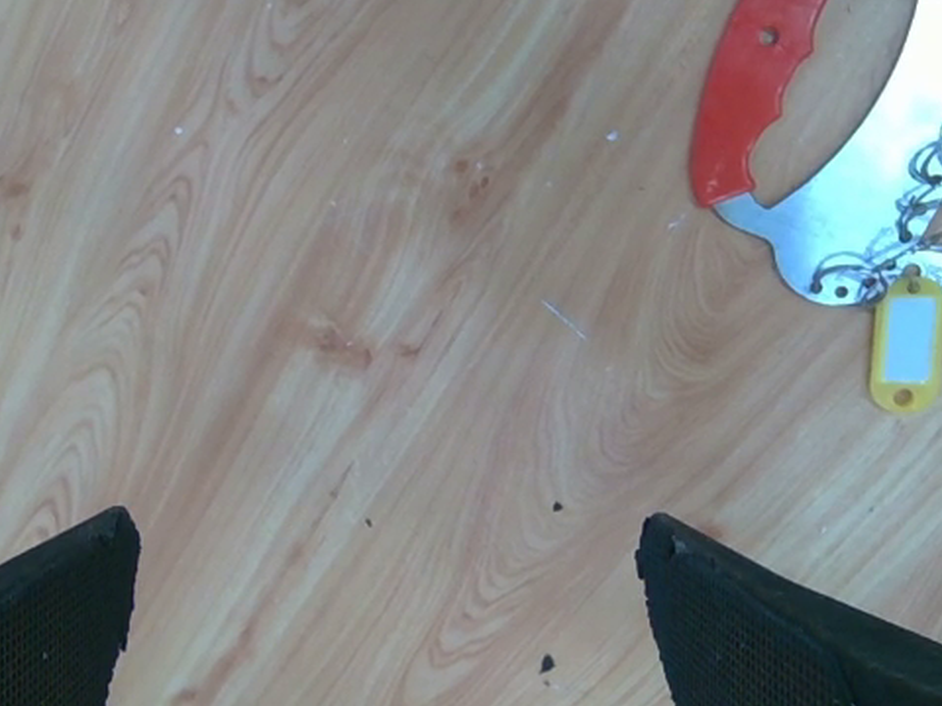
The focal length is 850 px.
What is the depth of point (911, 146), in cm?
28.5
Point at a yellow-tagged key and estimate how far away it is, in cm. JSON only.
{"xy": [911, 318], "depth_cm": 29.6}
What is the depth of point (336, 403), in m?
0.376
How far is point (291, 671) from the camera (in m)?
0.419
